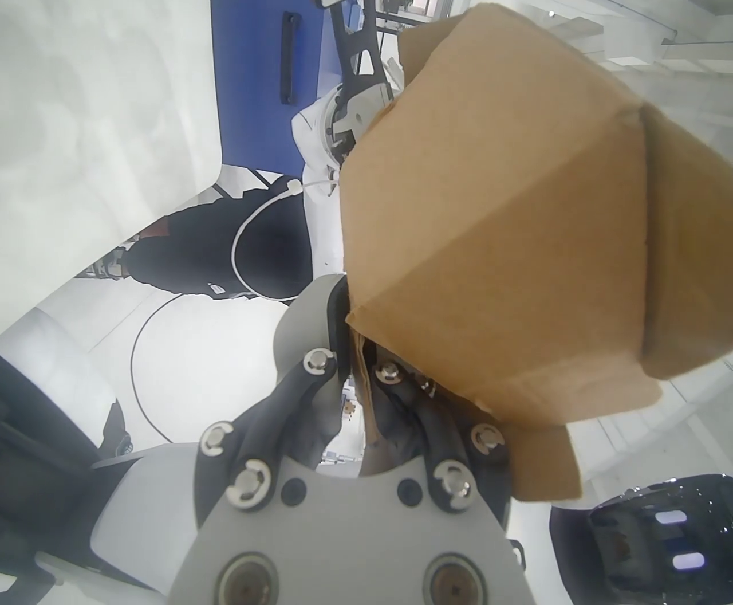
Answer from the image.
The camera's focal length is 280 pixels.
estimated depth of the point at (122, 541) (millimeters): 319
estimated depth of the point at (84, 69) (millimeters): 219
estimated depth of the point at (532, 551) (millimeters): 279
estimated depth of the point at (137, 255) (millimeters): 936
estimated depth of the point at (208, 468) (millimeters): 65
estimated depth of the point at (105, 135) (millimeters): 262
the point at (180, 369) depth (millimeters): 1592
